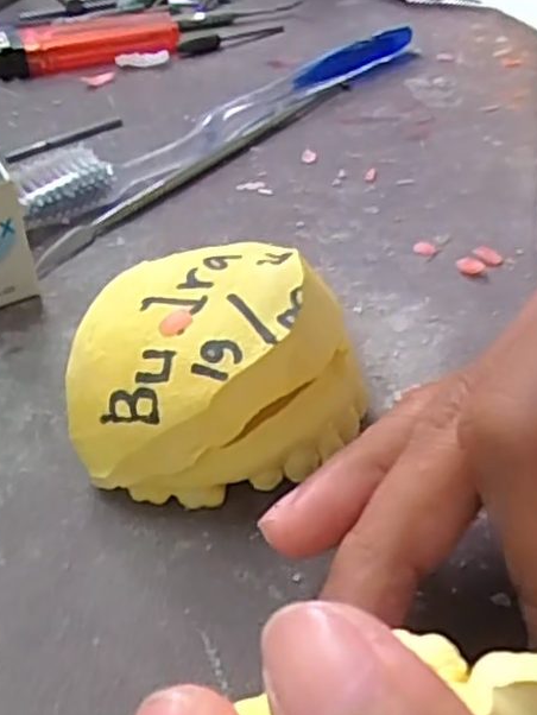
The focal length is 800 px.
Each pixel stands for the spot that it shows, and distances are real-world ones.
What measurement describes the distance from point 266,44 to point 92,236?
15.6 centimetres

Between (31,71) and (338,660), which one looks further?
(31,71)

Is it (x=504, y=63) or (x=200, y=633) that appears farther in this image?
(x=504, y=63)

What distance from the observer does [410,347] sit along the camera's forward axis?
20.1cm

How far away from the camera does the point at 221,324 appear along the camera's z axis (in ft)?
0.505

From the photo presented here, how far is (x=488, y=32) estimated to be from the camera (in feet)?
1.138

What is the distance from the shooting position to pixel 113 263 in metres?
0.223

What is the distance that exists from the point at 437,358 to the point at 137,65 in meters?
0.191

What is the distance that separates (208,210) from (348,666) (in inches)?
7.55

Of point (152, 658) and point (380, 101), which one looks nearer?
point (152, 658)

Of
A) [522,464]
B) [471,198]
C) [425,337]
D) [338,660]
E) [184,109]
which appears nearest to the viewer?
[338,660]

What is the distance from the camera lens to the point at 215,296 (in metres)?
0.160

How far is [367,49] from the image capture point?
0.310 meters

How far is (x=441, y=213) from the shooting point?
245mm

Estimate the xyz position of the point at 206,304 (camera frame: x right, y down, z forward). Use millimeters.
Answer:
(-12, -11, 159)

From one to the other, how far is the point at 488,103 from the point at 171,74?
122 mm

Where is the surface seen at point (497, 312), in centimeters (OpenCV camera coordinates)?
(5.9, -1.2, 21.0)

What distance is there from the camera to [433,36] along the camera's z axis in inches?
13.52

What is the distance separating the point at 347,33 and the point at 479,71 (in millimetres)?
69

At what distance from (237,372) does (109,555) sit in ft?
0.146

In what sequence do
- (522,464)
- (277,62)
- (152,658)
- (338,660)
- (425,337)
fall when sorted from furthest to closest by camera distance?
1. (277,62)
2. (425,337)
3. (152,658)
4. (522,464)
5. (338,660)

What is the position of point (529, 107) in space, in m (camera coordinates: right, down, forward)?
(0.095, -0.091, 0.296)

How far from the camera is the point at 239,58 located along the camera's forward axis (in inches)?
12.84
